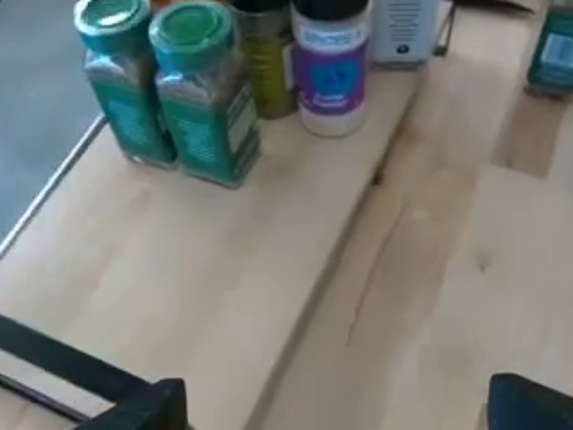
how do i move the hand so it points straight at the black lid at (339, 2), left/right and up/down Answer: Jog 2.2 cm to the right and 10.0 cm up.
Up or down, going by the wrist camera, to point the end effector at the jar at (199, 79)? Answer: Direction: up.
